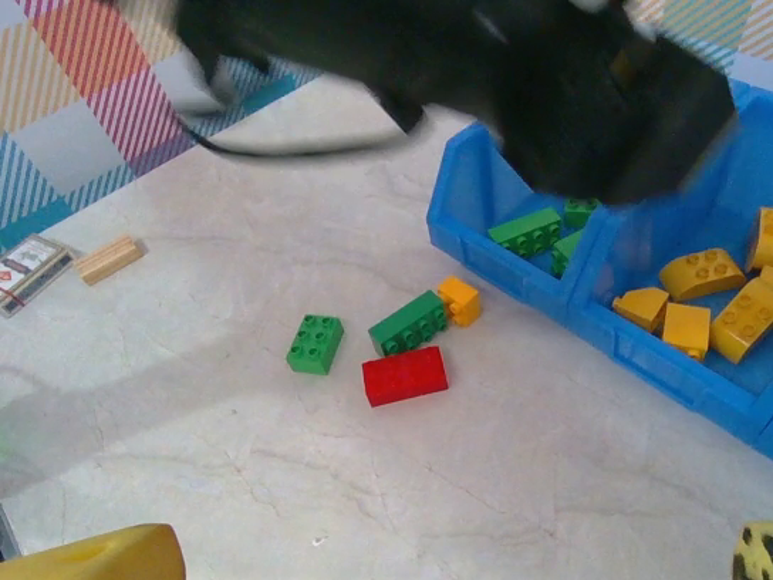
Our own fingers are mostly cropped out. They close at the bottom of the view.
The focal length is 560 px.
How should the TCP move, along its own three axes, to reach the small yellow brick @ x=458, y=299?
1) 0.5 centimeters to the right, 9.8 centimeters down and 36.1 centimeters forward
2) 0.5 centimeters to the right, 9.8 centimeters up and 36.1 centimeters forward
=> 1
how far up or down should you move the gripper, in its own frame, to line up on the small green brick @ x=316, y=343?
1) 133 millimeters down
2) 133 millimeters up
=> 1
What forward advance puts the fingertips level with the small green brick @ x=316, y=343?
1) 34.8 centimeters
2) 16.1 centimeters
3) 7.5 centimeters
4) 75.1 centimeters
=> 1
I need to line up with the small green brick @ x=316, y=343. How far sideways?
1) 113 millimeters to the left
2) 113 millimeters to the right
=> 1
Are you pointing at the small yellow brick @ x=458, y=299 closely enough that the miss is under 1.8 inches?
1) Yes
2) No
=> 2
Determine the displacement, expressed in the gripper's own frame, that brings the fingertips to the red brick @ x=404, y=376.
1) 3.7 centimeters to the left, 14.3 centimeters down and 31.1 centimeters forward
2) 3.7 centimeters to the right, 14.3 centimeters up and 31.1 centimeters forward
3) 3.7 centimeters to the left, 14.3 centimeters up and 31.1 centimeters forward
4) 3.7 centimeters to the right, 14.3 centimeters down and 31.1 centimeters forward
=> 1
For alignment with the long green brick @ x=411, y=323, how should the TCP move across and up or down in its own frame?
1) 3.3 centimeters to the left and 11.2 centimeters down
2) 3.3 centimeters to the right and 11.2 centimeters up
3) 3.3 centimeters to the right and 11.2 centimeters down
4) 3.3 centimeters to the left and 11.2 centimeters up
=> 1
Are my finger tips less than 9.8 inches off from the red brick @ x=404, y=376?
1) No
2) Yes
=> 1
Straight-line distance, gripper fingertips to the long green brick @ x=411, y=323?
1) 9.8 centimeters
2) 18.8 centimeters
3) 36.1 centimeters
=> 3
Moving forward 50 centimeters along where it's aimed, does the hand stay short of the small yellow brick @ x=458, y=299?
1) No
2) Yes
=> 1
